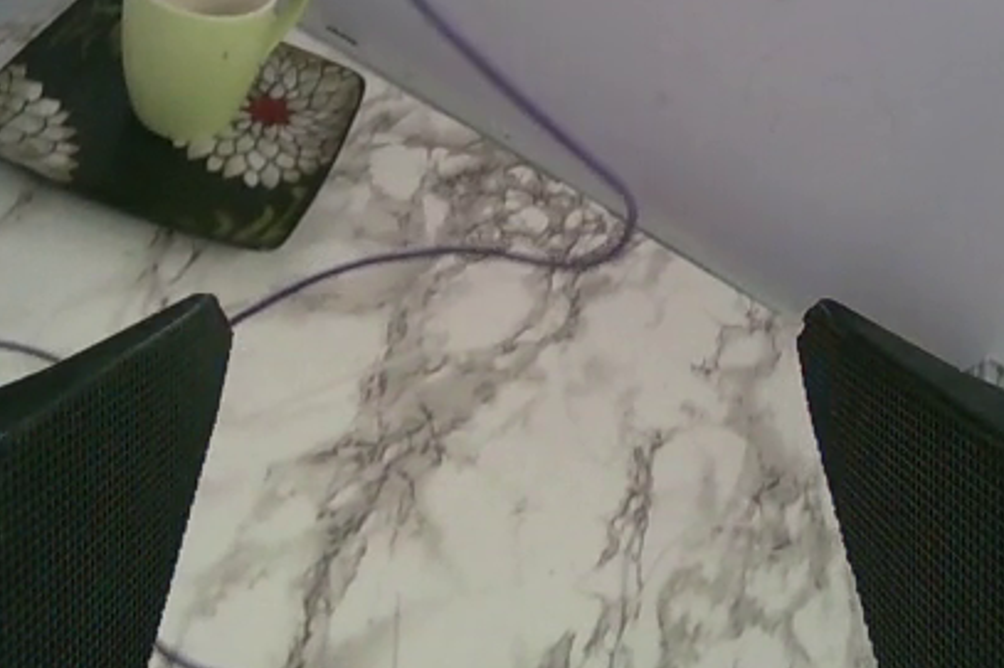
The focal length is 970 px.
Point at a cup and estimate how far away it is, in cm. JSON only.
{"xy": [176, 60], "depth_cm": 53.9}
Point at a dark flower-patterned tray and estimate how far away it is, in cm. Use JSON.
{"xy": [57, 119], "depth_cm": 56.9}
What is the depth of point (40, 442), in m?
0.09
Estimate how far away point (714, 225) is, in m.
0.78
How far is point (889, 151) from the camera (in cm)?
68.4
